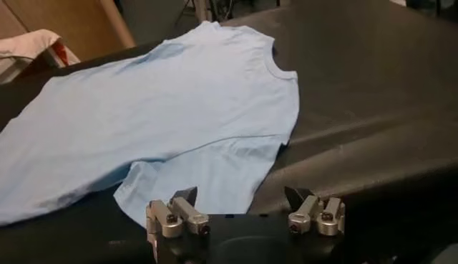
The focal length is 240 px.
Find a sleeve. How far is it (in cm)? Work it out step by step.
Location: (208, 172)
Endpoints: (116, 190), (268, 172)
Size in pixels = √((268 − 116)² + (190 − 172)²) = 153 px
Real size ≈ 18.6 cm
Depth = focal length × real size ÷ size in pixels = 240 × 18.6 ÷ 153 = 29.2 cm
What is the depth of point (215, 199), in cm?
26.1
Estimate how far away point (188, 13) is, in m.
3.476
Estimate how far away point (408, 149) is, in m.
0.258
